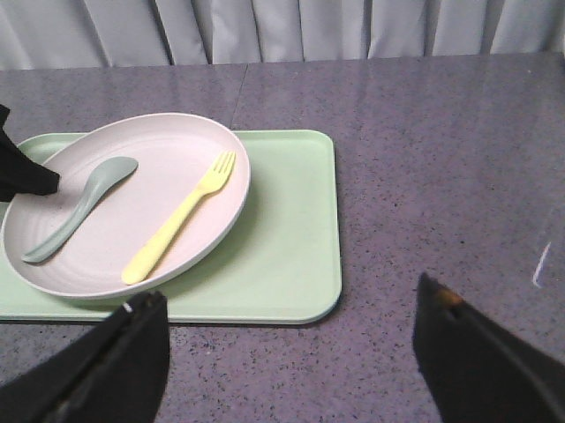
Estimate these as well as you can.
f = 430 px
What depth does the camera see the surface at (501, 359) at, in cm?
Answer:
7.6 centimeters
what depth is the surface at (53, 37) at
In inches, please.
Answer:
28.5 inches
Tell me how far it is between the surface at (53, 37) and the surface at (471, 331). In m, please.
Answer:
0.814 meters
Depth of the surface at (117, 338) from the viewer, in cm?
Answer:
8.8 centimeters
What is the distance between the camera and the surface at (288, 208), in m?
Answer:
0.425 meters
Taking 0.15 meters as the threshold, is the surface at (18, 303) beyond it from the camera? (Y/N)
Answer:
Y
